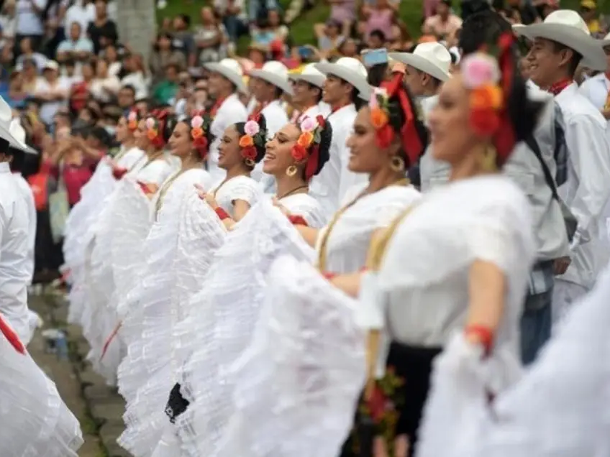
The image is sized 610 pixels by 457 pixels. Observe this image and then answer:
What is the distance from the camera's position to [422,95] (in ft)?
27.9

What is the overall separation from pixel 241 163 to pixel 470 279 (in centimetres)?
466

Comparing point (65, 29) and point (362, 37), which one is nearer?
point (362, 37)

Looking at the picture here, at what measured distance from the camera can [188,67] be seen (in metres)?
22.6

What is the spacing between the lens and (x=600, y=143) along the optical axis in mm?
6994

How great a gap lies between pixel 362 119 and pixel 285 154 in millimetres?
2167

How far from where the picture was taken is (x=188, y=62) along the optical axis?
2276cm

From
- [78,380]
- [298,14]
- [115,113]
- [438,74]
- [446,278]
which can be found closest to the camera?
[446,278]

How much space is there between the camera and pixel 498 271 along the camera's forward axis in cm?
437

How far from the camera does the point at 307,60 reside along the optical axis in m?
15.6

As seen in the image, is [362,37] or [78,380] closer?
[78,380]

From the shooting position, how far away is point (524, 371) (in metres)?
4.71

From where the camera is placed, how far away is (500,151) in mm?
4642

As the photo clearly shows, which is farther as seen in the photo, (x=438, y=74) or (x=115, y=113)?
(x=115, y=113)

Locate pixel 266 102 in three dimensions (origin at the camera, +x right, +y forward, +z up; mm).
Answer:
(-327, 12926, 1073)

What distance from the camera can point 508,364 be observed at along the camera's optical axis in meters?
4.54

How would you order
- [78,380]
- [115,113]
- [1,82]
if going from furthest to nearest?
[1,82]
[115,113]
[78,380]

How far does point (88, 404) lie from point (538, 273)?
225 inches

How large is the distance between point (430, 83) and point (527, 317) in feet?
8.46

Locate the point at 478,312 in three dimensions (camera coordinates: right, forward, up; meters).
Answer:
(0.49, 4.30, -0.24)

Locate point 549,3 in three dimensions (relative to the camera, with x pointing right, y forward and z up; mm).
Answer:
(2095, 13049, 1923)

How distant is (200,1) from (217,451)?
926 inches

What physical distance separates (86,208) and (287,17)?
13.1m
